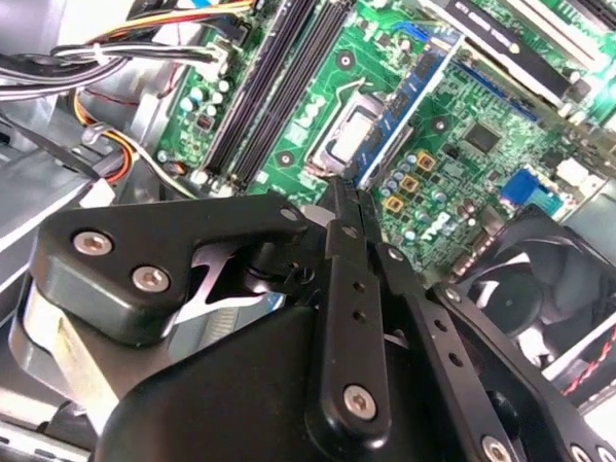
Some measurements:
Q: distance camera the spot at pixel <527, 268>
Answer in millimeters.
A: 223 millimeters
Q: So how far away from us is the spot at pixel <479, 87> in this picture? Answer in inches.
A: 10.1 inches
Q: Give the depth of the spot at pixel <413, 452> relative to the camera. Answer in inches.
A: 2.7 inches
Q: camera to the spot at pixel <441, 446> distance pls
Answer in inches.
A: 2.8 inches
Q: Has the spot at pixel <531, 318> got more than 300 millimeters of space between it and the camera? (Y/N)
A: N
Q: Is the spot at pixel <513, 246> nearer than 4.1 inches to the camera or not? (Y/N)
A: N
